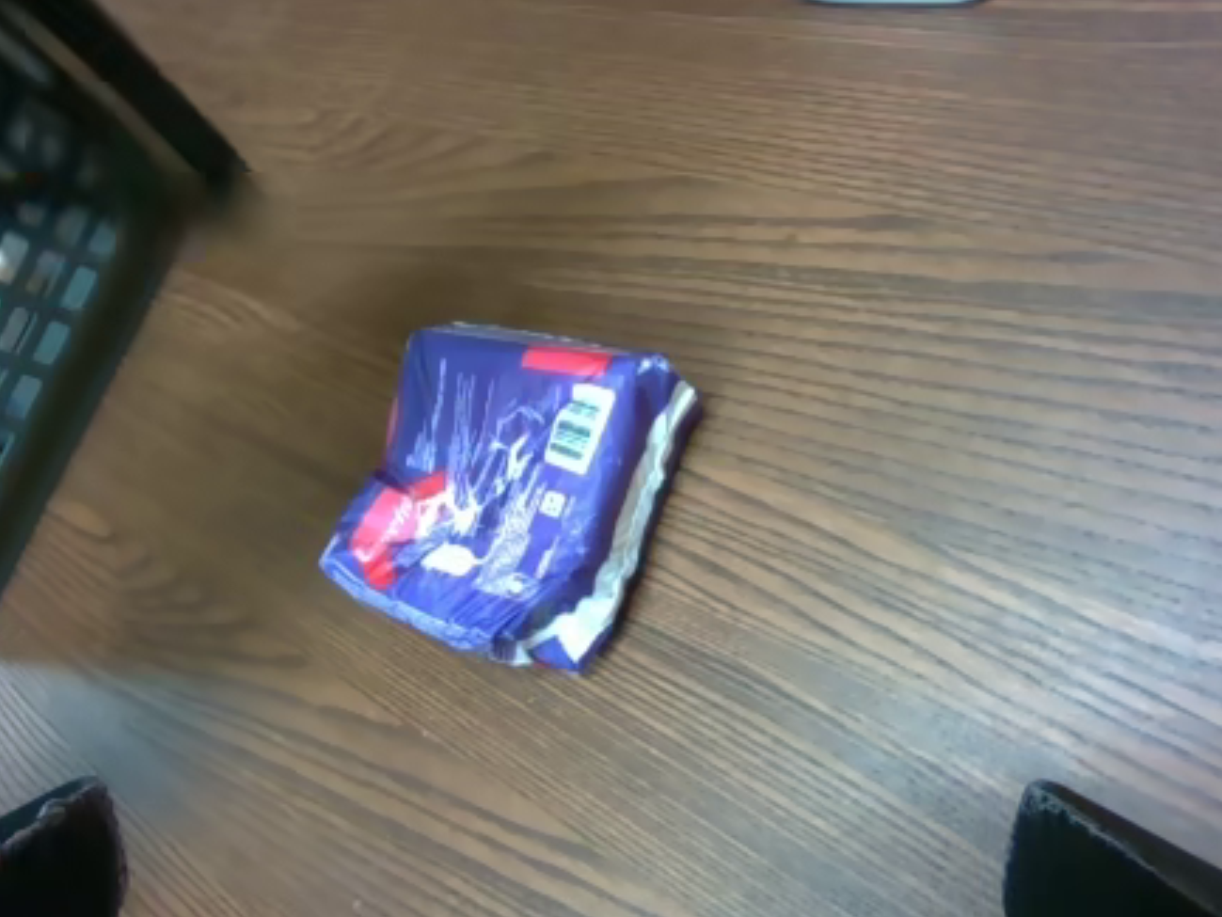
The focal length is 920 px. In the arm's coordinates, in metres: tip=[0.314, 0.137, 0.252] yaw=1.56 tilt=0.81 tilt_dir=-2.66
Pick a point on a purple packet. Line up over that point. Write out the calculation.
Purple packet: pixel (489, 540)
Spot straight below the gripper: (895, 769)
Gap right in the image ≈ -0.135 m
Gap up in the image ≈ 0.084 m
Image right, in the arm's axes = (cos(yaw), sin(yaw)) = (cos(1.56), sin(1.56)) = (0.011, 1.000)
Image up, in the arm's axes = (-sin(yaw), cos(yaw)) = (-1.000, 0.011)
Move = gap right × image right + gap up × image up = -0.135 × (0.011, 1.000) + 0.084 × (-1.000, 0.011) = (-0.085, -0.134) m
Goal = tip + move = (0.314, 0.137) + (-0.085, -0.134) = (0.229, 0.003) m
Distance to move = √((-0.085)² + (-0.134)²) = 0.159 m
Lined up to begin with (within 0.02 m)? 0.159 ≥ 0.02, so no
